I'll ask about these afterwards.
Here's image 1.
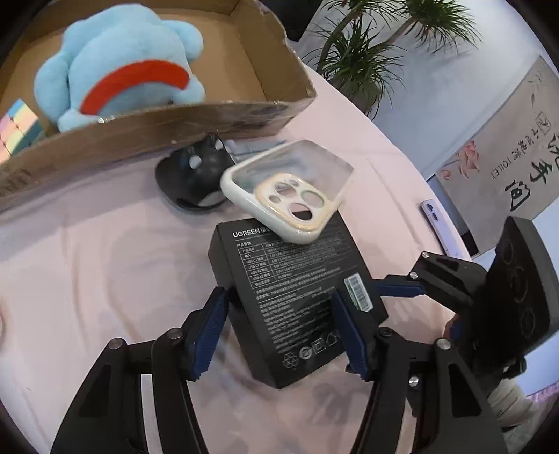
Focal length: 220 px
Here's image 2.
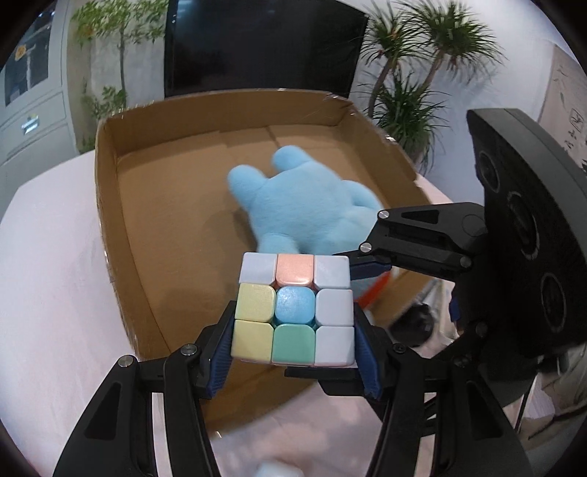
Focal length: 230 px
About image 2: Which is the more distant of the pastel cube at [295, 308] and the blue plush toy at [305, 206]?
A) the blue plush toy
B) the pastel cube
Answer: A
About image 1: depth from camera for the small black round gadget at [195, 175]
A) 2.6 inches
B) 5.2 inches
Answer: B
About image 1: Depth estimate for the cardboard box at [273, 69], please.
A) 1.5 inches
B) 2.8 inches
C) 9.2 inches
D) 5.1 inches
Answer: C
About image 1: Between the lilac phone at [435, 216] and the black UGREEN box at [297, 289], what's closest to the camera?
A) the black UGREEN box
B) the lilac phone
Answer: A
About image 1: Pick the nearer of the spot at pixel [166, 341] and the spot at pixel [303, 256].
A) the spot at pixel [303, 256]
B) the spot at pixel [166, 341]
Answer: B
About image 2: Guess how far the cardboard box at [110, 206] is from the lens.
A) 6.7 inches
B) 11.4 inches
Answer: A
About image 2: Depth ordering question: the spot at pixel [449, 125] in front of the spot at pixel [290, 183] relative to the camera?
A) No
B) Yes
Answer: A
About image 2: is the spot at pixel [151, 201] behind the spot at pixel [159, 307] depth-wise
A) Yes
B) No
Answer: A
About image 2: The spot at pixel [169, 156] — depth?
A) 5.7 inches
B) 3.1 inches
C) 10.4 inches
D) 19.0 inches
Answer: C
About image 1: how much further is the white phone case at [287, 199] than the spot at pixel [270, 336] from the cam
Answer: 1.2 inches
